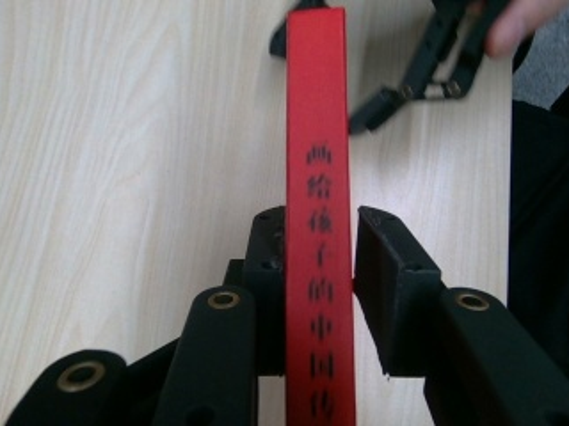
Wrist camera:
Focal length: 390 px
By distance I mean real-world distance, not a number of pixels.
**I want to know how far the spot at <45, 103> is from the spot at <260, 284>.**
About 259 millimetres.

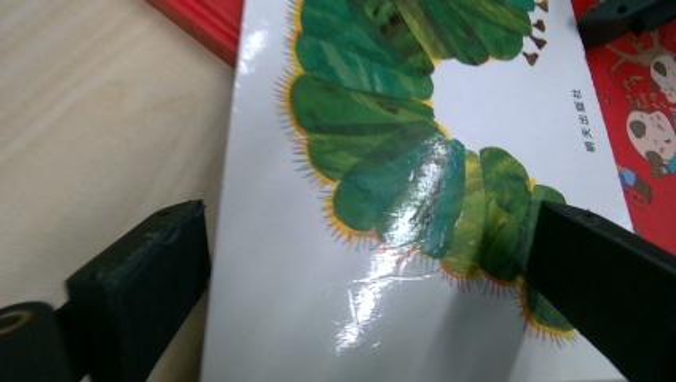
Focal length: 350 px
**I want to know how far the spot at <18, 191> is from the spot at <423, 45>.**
About 125 millimetres.

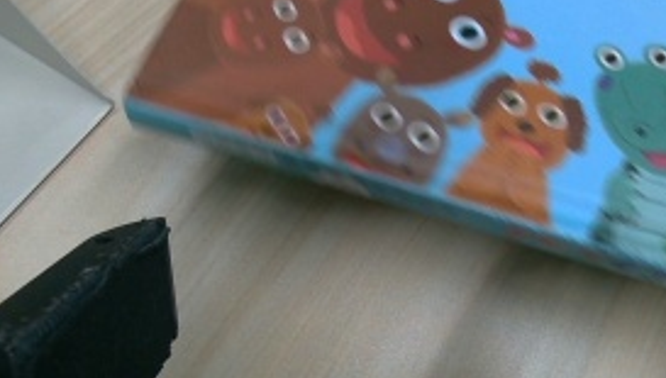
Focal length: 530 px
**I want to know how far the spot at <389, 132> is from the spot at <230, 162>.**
About 57 millimetres.

